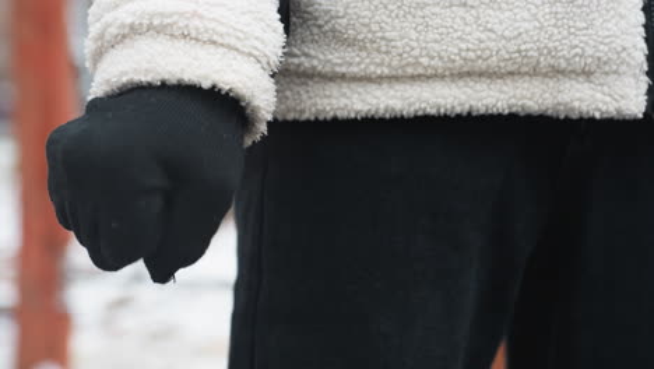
**Question:** Which has more distance from the camera: point (x=464, y=302) or point (x=210, y=71)? Answer in a sentence.
**Answer:** Of point (x=210, y=71) and point (x=464, y=302), the one farther from the camera is point (x=464, y=302).

**Question:** Which has more distance from the camera: the black glove or point (x=320, y=64)? Answer in a sentence.
**Answer:** Of point (x=320, y=64) and the black glove, the one farther from the camera is point (x=320, y=64).

**Question:** Using depth, how far is the black glove at pixel (x=147, y=175) from point (x=341, y=236)? Answer in a sentence.
**Answer:** Point (x=341, y=236) lies at a distance from the black glove at pixel (x=147, y=175) of about 19.2 centimetres.

**Question:** What distance separates point (x=341, y=236) from the camera? Answer in a sentence.
**Answer:** The estimated depth of point (x=341, y=236) from the camera is 76.6 centimetres.

